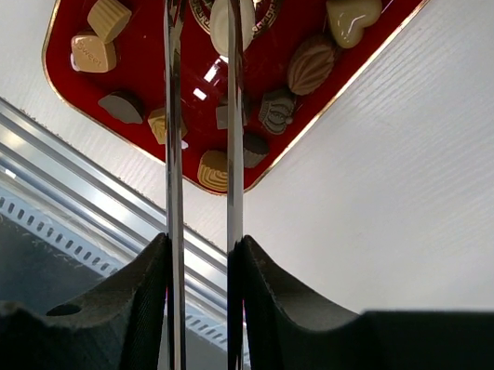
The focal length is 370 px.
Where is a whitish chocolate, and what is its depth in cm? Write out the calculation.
Position in the image: (353, 12)
Endpoints: (329, 25), (379, 15)
Size in pixels = √((379 − 329)² + (25 − 15)²) = 51 px
Physical size ≈ 2.5 cm
Depth = focal length × physical size ÷ size in pixels = 370 × 2.5 ÷ 51 = 18.1 cm
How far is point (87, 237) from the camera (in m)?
0.363
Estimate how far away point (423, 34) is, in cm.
19.9
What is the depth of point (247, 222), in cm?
30.9
